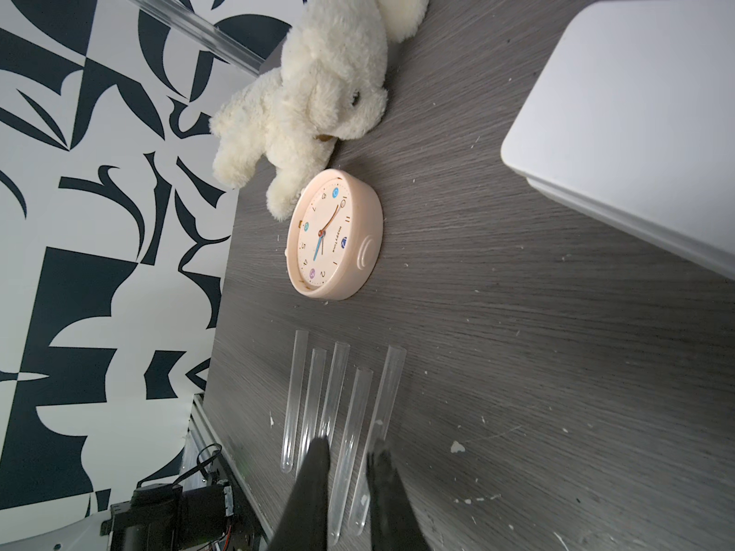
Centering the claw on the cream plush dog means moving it 0.04 metres left and 0.10 metres up.
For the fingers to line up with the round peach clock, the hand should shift 0.03 metres left.
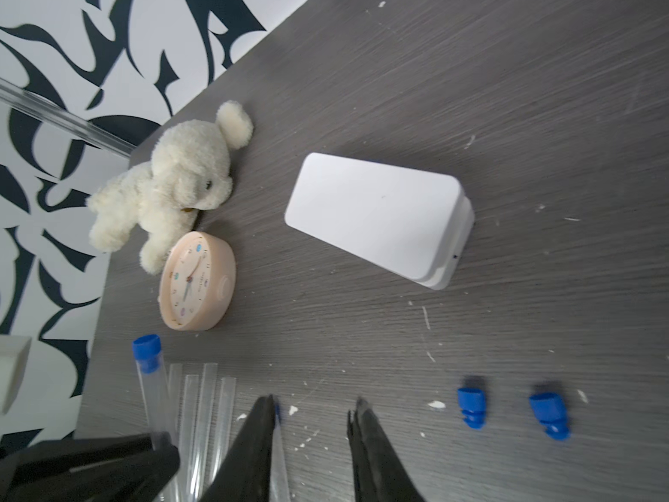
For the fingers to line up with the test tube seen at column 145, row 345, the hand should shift 0.11 metres left.
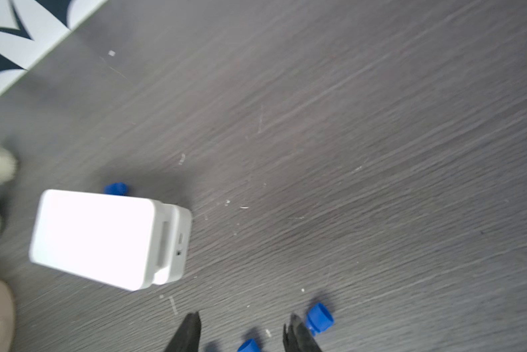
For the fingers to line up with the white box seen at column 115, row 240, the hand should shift 0.11 metres left.
